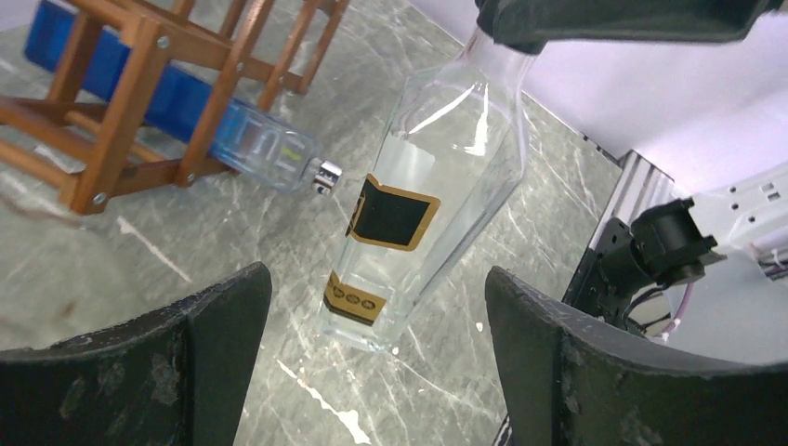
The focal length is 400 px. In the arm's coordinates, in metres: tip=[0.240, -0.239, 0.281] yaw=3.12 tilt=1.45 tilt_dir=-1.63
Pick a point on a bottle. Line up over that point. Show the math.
Bottle: pixel (444, 177)
Going straight down, the gripper lands at: (299, 391)
Error right in the picture ≈ 0.028 m
Error up in the picture ≈ 0.047 m
Picture right, in the arm's axes = (cos(yaw), sin(yaw)) = (cos(3.12), sin(3.12)) = (-1.000, 0.022)
Picture up, in the arm's axes = (-sin(yaw), cos(yaw)) = (-0.022, -1.000)
Move = error right × picture right + error up × picture up = 0.028 × (-1.000, 0.022) + 0.047 × (-0.022, -1.000) = (-0.029, -0.046) m
New position = tip + move = (0.240, -0.239) + (-0.029, -0.046) = (0.211, -0.285) m
Length of the move = √((-0.029)² + (-0.046)²) = 0.054 m
Lined up to begin with (within 0.02 m)? 0.054 ≥ 0.02, so no
